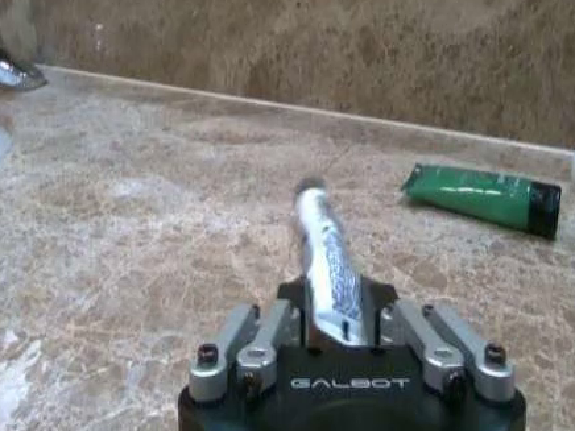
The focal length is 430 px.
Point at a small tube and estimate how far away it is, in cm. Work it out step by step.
Pixel: (522, 203)
Edges: (412, 173), (558, 213)
Apparent size = √((558 − 412)² + (213 − 173)²) = 151 px
Physical size ≈ 9.6 cm
Distance from the camera = focal length × physical size / apparent size = 430 × 9.6 / 151 = 27.3 cm
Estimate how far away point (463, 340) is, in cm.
14.3
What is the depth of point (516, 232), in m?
0.276
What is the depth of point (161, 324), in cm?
22.1
